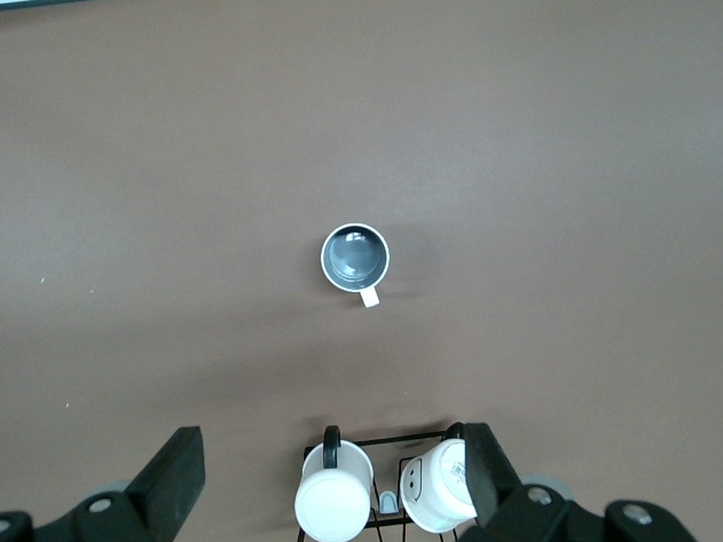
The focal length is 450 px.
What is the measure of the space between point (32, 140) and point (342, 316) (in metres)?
0.493

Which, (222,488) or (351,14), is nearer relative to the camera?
(351,14)

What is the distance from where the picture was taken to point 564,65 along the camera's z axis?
1.962 ft

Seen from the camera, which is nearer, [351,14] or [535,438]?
[351,14]

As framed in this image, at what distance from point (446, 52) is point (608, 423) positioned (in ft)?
1.912

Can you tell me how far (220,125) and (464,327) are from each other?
0.443 meters

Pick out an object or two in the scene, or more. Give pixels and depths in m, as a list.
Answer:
- cup (355,256): 0.616 m

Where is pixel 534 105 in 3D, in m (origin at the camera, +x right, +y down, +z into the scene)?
(0.237, -0.227, 0.604)

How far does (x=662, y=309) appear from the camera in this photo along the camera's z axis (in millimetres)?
633

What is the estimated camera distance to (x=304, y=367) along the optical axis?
0.642 m

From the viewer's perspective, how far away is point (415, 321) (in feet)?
2.084

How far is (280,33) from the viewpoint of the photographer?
0.594 meters

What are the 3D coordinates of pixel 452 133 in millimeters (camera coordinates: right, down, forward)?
(124, -189, 608)

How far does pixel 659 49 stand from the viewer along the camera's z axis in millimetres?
596

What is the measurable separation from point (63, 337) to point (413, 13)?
669mm

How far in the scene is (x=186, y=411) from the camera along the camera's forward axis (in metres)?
0.649

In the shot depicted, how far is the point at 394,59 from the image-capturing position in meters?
0.597

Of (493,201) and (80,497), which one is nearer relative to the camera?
(493,201)
